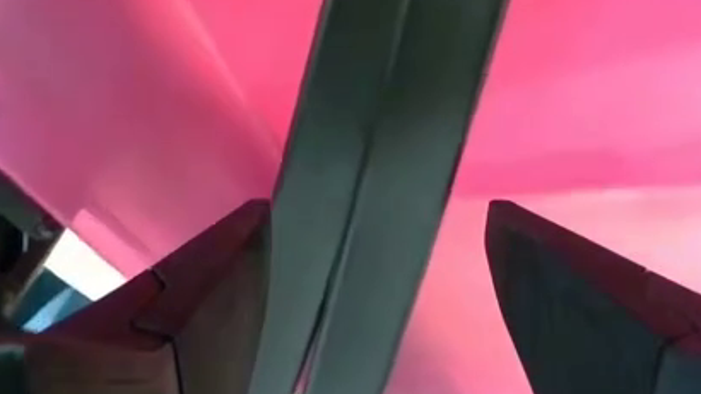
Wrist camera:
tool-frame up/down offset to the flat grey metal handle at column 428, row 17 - Up: 0.040 m
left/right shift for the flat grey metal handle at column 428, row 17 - Right: 0.007 m
